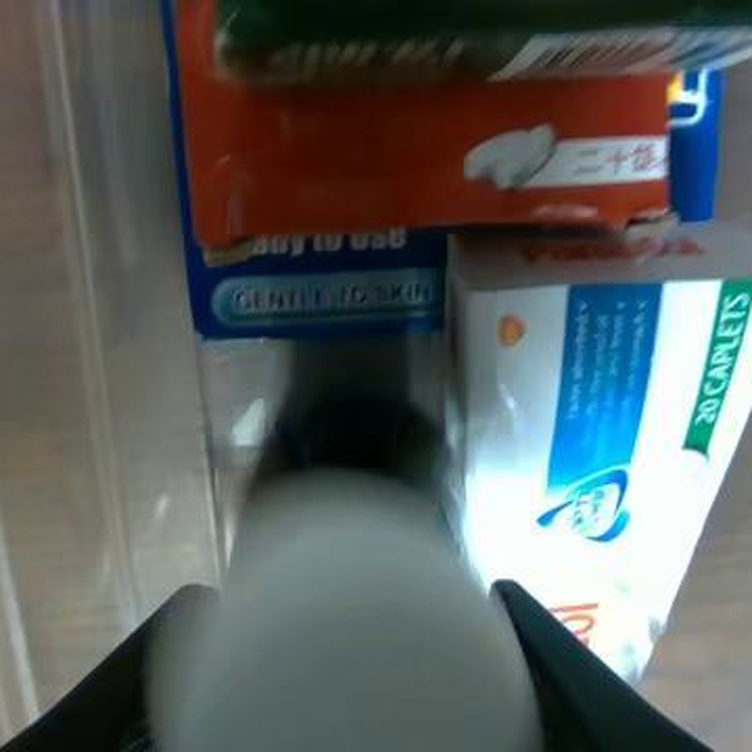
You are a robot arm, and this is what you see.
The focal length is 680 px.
Query: Where's the container at (101, 416) relative to the claw, left or right? Tell me briefly.
Result: To grasp the container at (101, 416), the jaws have to slide left.
Query: Where's the Panadol box at (615, 331) relative to the claw, left or right? Tell me briefly.
Result: To grasp the Panadol box at (615, 331), the jaws have to slide right.
Query: At what distance from the camera does the Panadol box at (615, 331) appear? No need to be exact. Tell me briefly.
Result: The Panadol box at (615, 331) sits 0.10 meters from the camera.
